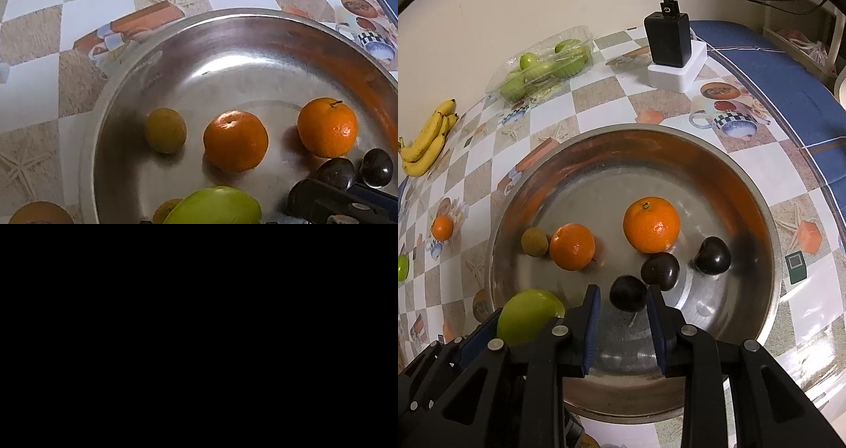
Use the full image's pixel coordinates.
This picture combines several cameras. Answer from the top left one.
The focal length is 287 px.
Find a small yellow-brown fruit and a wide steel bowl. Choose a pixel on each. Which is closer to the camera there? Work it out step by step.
Small yellow-brown fruit: pixel (166, 130), depth ≈ 16.4 cm
Wide steel bowl: pixel (246, 44), depth ≈ 20.1 cm
Comparison: 16.4 < 20.1
Answer: small yellow-brown fruit
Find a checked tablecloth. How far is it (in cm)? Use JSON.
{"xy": [23, 29], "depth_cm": 20.5}
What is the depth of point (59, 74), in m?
0.193
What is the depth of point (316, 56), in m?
0.205
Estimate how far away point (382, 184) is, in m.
0.174
